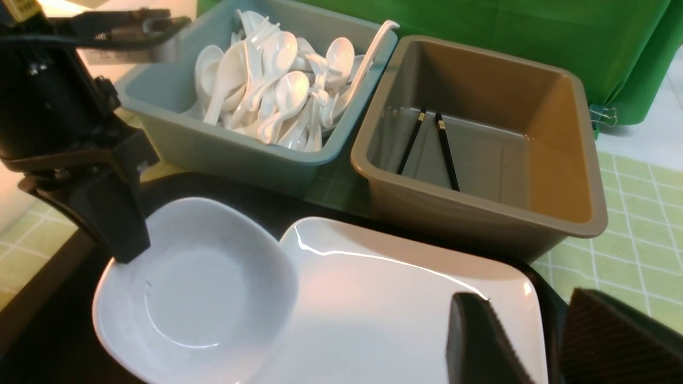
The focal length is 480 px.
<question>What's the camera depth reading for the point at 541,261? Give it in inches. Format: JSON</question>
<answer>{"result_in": 19.6}</answer>
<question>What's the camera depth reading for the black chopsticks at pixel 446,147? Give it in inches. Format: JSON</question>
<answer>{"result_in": 24.0}</answer>
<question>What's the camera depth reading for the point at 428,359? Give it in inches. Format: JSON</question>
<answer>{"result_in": 15.7}</answer>
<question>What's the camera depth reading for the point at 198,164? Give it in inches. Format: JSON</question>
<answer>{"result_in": 19.9}</answer>
